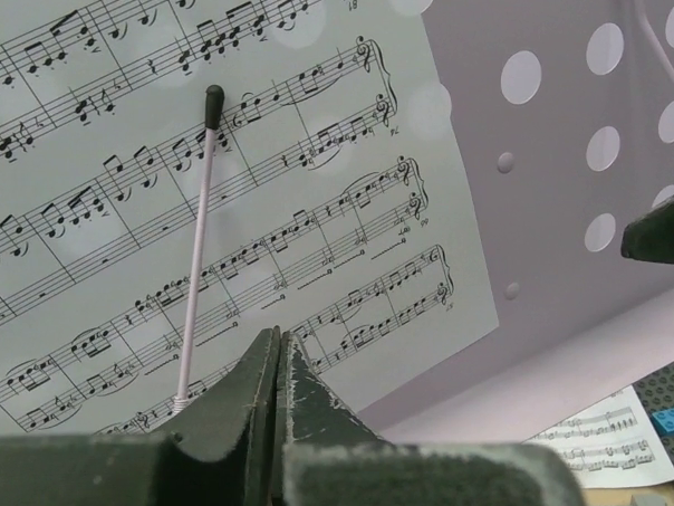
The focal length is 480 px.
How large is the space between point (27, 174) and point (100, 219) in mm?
24

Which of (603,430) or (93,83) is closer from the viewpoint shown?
(93,83)

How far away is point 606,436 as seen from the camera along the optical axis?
0.703 meters

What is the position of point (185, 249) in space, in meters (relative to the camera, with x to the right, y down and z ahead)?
(-0.053, -0.001, 0.164)

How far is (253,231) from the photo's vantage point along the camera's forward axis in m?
0.172

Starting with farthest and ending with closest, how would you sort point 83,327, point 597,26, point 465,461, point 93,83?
point 597,26
point 83,327
point 93,83
point 465,461

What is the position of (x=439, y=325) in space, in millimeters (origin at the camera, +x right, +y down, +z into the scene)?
(46, 33, 222)

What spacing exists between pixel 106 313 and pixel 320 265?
0.261ft

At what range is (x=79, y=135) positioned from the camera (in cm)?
13.9

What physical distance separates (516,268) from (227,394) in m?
0.175

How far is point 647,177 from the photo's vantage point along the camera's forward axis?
24.1 cm

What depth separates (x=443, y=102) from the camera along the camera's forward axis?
7.29 inches

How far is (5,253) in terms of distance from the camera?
141mm

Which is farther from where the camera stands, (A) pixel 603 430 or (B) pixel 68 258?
(A) pixel 603 430

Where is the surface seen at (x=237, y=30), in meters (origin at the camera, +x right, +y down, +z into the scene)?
(-0.031, -0.069, 0.147)

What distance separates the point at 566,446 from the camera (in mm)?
701

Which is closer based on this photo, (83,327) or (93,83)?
(93,83)

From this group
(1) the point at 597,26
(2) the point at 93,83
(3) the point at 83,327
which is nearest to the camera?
(2) the point at 93,83

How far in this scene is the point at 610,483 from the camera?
2.108 feet

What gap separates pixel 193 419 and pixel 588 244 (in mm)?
222

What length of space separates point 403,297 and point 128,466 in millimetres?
182

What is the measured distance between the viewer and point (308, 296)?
190mm

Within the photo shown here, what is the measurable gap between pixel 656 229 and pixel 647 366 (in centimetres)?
10.6
